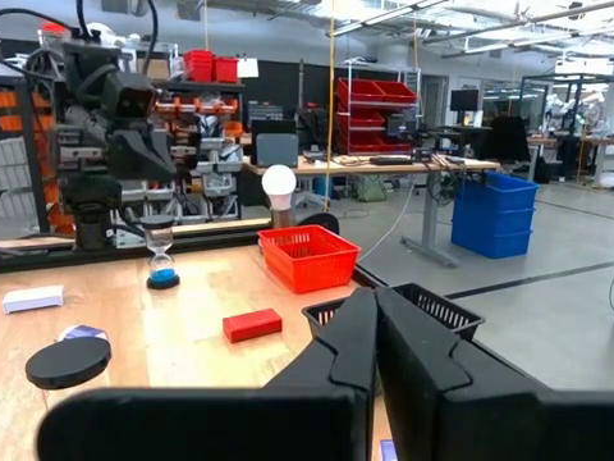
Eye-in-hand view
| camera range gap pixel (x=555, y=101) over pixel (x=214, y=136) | 2.92m. |
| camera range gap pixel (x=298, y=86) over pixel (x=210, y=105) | 2.12m. |
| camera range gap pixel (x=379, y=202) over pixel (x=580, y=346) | 2.99m. |
